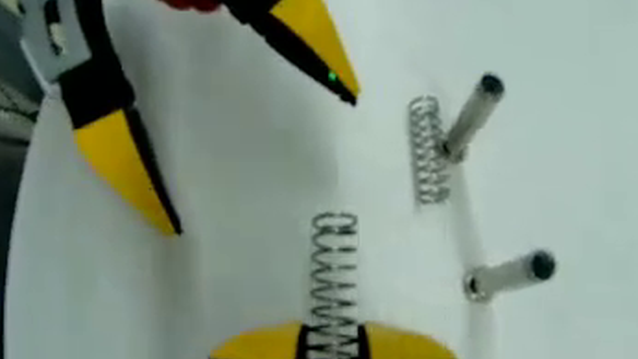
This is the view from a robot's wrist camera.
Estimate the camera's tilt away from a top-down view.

21°

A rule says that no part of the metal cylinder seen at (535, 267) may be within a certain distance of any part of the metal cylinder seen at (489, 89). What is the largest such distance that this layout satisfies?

54mm

